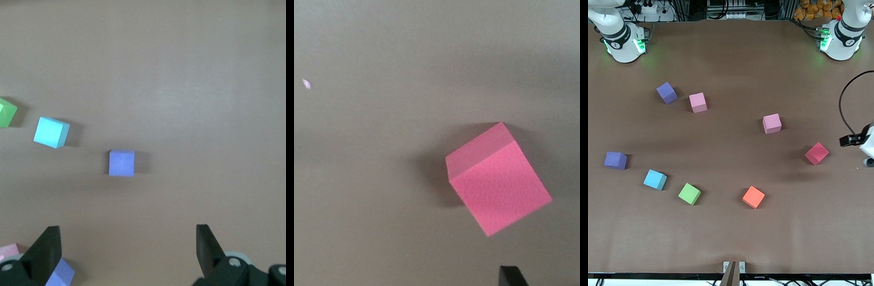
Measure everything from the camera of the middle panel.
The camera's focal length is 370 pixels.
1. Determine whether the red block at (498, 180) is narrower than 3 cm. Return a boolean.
False
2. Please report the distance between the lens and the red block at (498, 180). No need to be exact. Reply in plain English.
About 28 cm.
